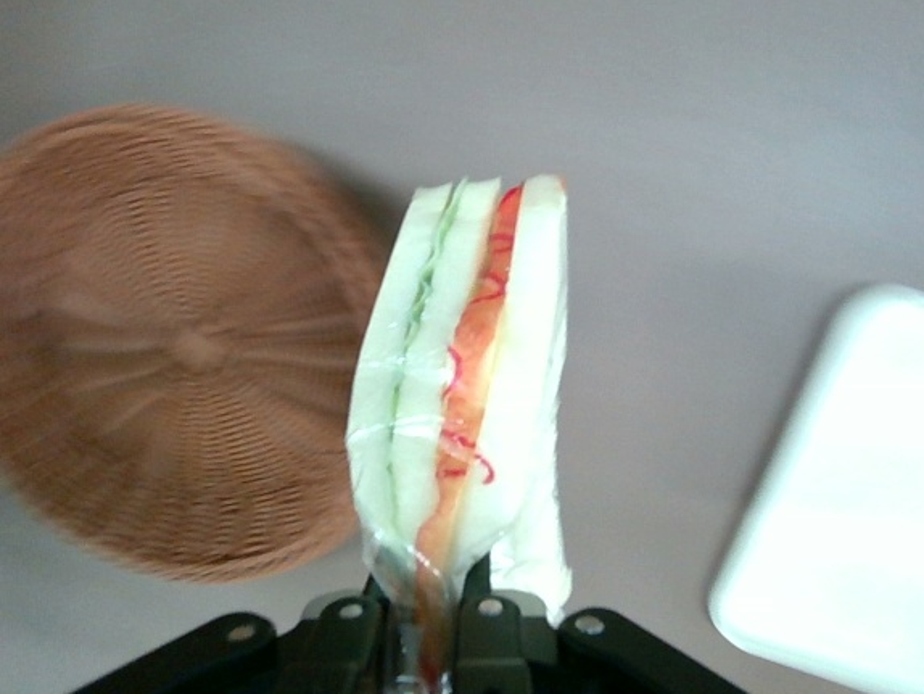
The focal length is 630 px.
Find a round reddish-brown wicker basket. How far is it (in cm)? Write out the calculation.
Location: (190, 282)
Edge pixels: (192, 113), (192, 578)
Size in pixels = 578 - 113 = 465 px
Actual size ≈ 28.6 cm
Distance from the camera = focal length × actual size / size in pixels = 630 × 28.6 / 465 = 38.7 cm
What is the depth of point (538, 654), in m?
0.103
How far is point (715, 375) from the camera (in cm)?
39.8
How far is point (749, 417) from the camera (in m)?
0.402
